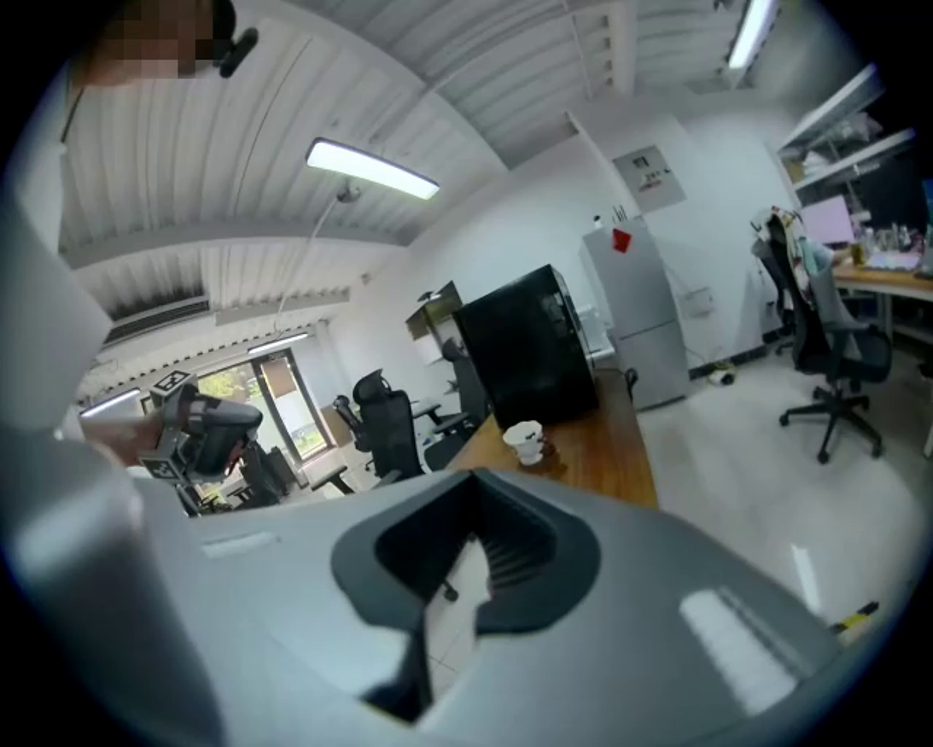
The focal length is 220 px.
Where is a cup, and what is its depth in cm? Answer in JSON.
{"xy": [526, 436], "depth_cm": 54.8}
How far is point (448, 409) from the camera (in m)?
3.190
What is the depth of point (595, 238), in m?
1.341
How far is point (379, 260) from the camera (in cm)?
322.5
